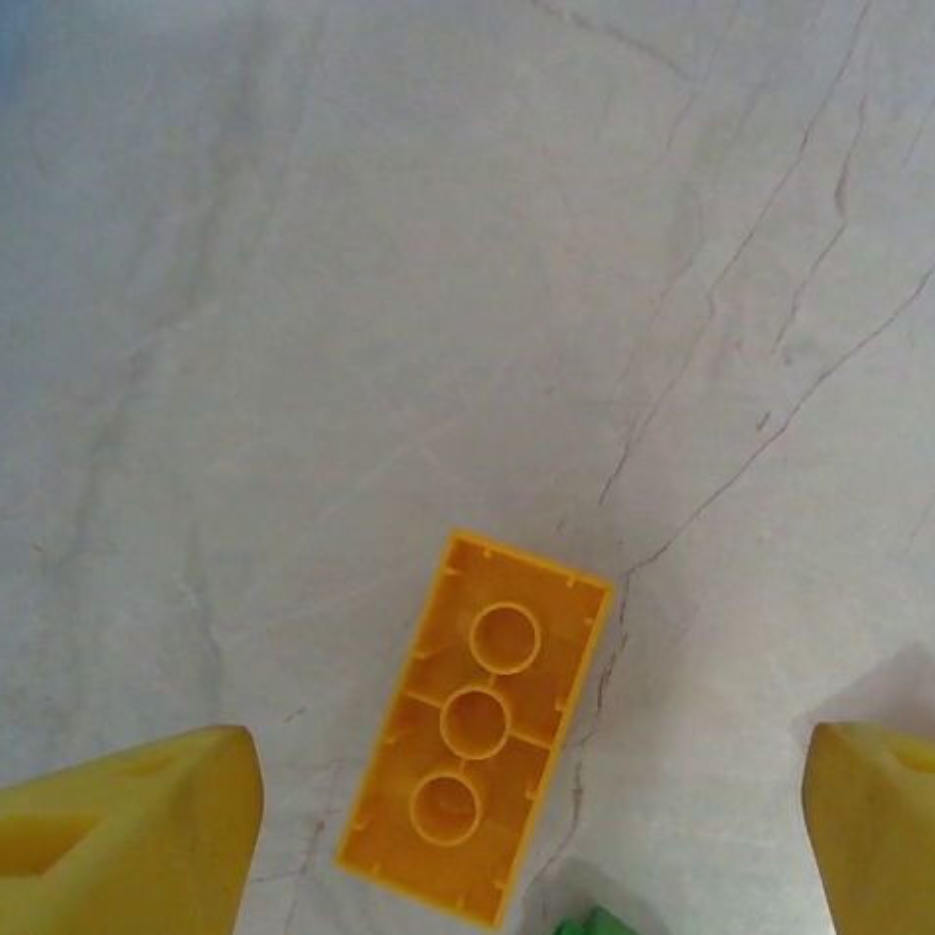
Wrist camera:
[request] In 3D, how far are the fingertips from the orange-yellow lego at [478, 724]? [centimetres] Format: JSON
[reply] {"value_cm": 5.0}
